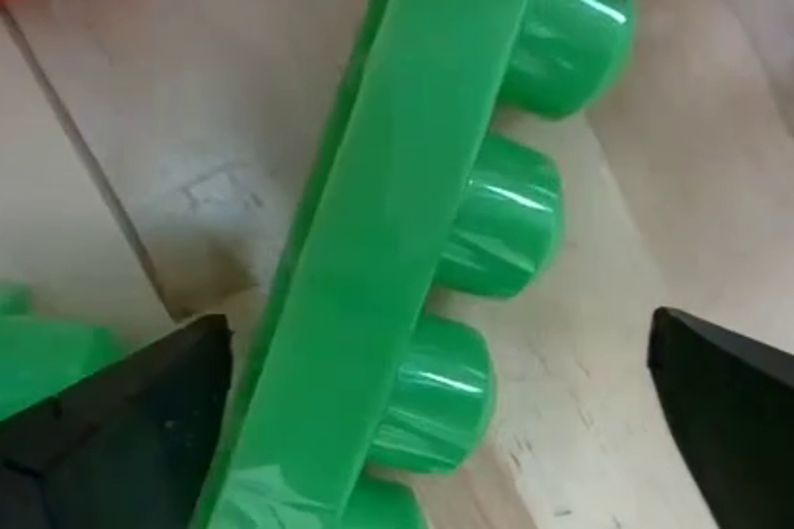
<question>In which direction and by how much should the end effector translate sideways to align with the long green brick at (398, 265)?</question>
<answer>Left: 1.0 cm</answer>
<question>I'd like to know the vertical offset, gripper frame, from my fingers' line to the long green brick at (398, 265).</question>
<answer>Up: 2.0 cm</answer>
